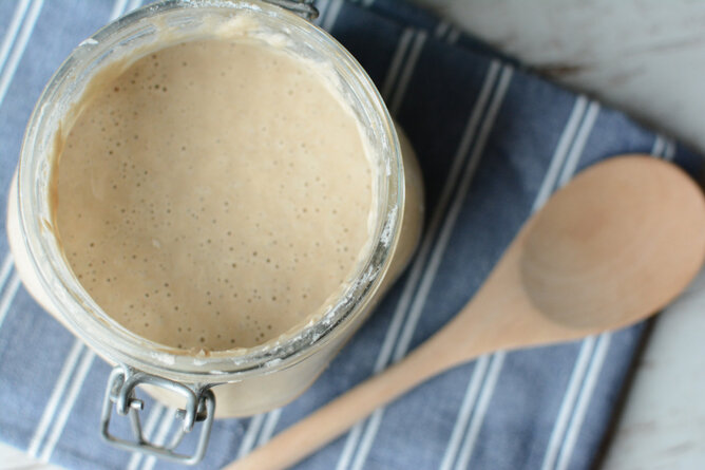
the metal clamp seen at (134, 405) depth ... 297 mm.
